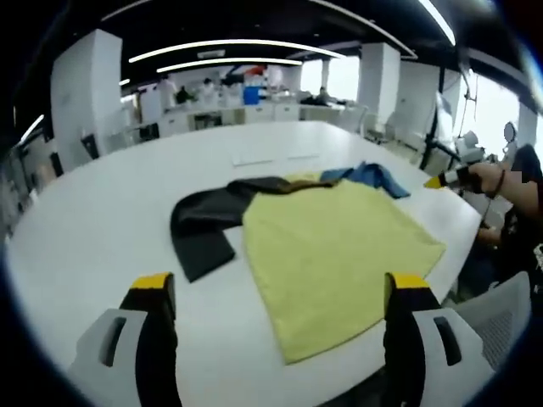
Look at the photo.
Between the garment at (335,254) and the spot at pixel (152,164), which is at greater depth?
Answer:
The spot at pixel (152,164), it's more distant.
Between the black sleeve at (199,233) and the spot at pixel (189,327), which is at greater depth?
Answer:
The black sleeve at (199,233), it's more distant.
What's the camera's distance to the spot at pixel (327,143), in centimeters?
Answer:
About 75.4 cm from the camera.
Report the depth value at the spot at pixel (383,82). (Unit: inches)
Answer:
It's about 119.7 in away.
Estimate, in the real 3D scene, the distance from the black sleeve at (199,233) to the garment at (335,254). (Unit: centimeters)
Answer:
Looks like 23.1 cm.
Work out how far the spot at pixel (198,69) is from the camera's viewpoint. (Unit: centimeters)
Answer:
Depth: 463.0 cm.
